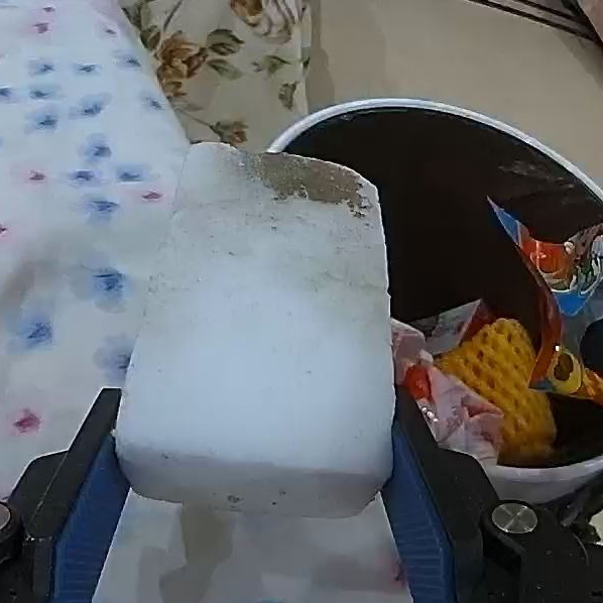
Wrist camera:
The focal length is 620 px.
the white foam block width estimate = 4.5 centimetres
